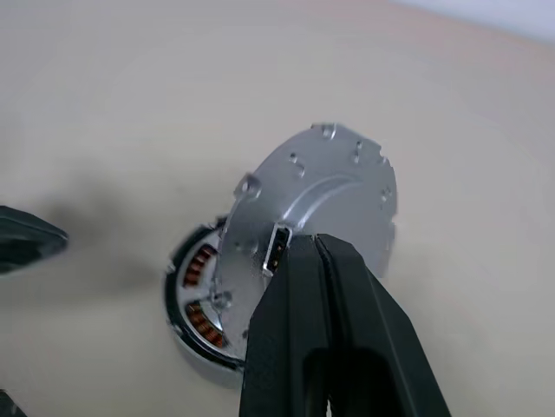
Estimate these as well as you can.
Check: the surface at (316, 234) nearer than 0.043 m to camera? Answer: No
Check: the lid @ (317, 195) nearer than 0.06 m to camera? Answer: No
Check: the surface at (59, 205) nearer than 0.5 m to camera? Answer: Yes
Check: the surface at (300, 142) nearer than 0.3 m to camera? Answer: Yes
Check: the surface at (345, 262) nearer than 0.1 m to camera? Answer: Yes
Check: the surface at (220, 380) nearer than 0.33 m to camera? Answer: Yes
